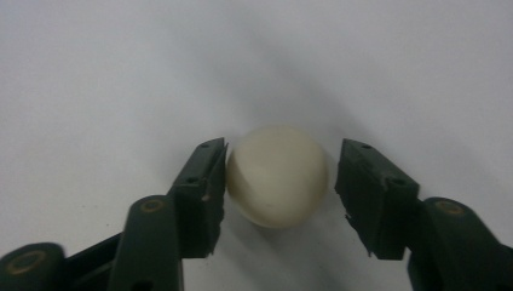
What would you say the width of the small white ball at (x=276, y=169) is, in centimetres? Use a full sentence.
The small white ball at (x=276, y=169) has a width of 3.1 cm.

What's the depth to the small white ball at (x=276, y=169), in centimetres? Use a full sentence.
The depth of the small white ball at (x=276, y=169) is 7.6 cm.

